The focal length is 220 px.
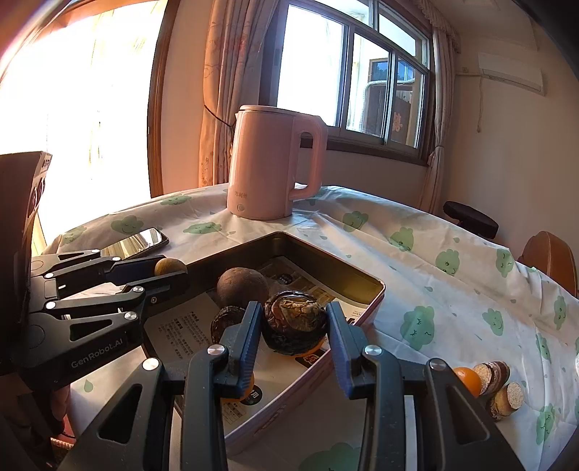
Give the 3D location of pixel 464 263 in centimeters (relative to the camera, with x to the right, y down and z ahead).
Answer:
(29.0, 2.3, 29.0)

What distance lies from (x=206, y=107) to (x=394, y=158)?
1.487 meters

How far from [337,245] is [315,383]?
9.58 inches

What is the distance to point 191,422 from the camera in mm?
42

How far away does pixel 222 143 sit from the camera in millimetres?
866

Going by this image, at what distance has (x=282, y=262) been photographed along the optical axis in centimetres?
28.6

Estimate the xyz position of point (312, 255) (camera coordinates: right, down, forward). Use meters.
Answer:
(0.023, 0.006, 0.256)

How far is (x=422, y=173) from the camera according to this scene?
1.881m

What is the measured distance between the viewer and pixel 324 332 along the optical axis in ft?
0.361

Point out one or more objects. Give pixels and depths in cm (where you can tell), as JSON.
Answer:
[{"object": "small orange", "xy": [466, 379]}, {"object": "dark wrinkled fruit", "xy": [295, 322], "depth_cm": 10.6}]

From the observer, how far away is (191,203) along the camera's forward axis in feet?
1.371

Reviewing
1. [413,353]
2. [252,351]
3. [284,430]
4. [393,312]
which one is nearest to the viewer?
[252,351]

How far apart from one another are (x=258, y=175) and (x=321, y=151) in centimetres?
12.2

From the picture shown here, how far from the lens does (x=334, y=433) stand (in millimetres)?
113

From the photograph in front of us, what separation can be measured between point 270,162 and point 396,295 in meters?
0.298

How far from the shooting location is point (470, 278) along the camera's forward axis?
0.907 ft

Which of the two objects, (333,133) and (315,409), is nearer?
(315,409)

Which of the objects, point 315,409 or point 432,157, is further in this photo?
point 432,157
